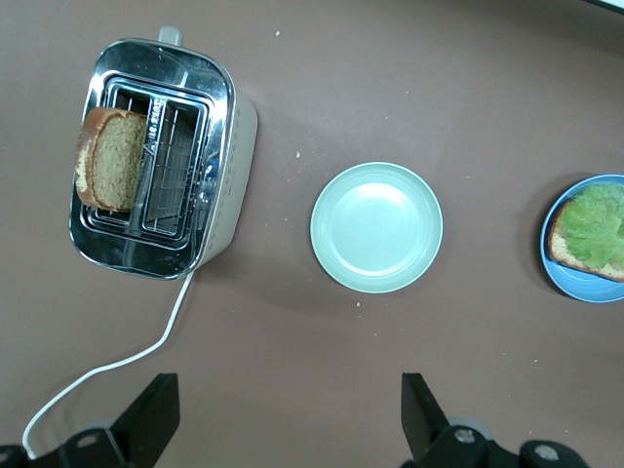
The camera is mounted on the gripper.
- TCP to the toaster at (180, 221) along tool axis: 9.8 in
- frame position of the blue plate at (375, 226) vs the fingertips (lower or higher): higher
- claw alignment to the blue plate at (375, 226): 4.1 in right, 1.7 in up
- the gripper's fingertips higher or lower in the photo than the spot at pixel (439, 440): higher
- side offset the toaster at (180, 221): 5.3 in left
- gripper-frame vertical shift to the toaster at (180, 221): 2.3 in up
